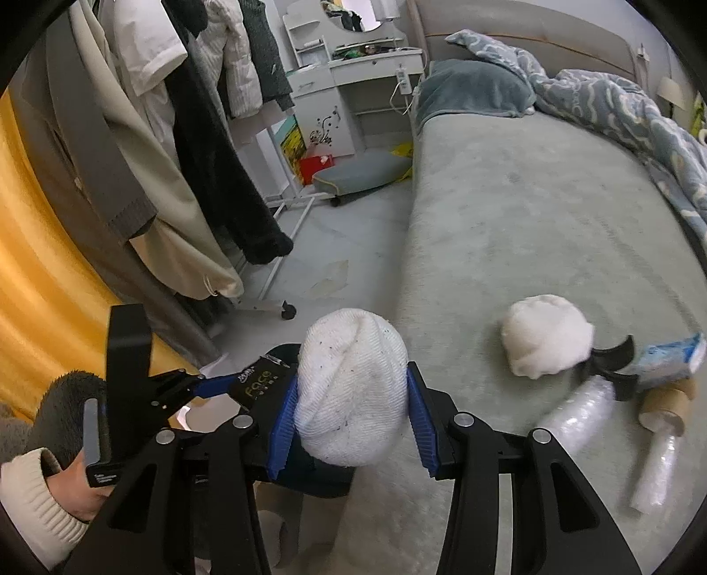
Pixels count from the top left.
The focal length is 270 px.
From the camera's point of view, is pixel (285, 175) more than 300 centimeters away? No
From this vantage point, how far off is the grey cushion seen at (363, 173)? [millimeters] Roughly 1173 millimeters
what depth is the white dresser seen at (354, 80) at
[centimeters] Roughly 107.2 centimeters
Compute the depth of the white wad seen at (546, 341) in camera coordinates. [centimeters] Roughly 13.7 centimeters
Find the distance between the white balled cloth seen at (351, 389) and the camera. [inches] Roughly 3.6 inches
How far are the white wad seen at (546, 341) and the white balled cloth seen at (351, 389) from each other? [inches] Roughly 5.1 inches
